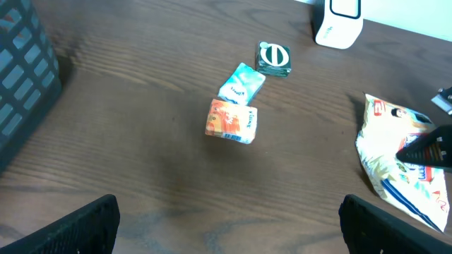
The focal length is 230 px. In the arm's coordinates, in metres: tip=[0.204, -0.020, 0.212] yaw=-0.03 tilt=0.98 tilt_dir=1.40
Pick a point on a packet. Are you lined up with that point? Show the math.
Packet: at (231, 124)
Spot straight below the gripper: (190, 238)
Error right in the picture ~ 0.044 m
Error up in the picture ~ 0.153 m
Picture right, in the arm's axes = (cos(yaw), sin(yaw)) = (cos(-0.03), sin(-0.03)) = (1.000, -0.030)
Picture up, in the arm's axes = (-sin(yaw), cos(yaw)) = (0.030, 1.000)
Move = error right * picture right + error up * picture up = 0.044 * (1.000, -0.030) + 0.153 * (0.030, 1.000) = (0.049, 0.152) m
New position = tip + move = (0.204, -0.020) + (0.049, 0.152) = (0.253, 0.132) m
Length of the move = sqrt(0.049**2 + 0.152**2) = 0.160 m
Lined up (within 0.02 m)? 0.160 >= 0.02, so no
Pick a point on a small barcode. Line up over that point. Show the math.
Small barcode: at (236, 137)
Spot straight below the gripper: (190, 238)
Error right in the picture ~ 0.055 m
Error up in the picture ~ 0.138 m
Picture right, in the arm's axes = (cos(yaw), sin(yaw)) = (cos(-0.03), sin(-0.03)) = (1.000, -0.030)
Picture up, in the arm's axes = (-sin(yaw), cos(yaw)) = (0.030, 1.000)
Move = error right * picture right + error up * picture up = 0.055 * (1.000, -0.030) + 0.138 * (0.030, 1.000) = (0.059, 0.136) m
New position = tip + move = (0.204, -0.020) + (0.059, 0.136) = (0.263, 0.116) m
Length of the move = sqrt(0.059**2 + 0.136**2) = 0.148 m
Lined up before moving (within 0.02 m)? 0.148 >= 0.02, so no
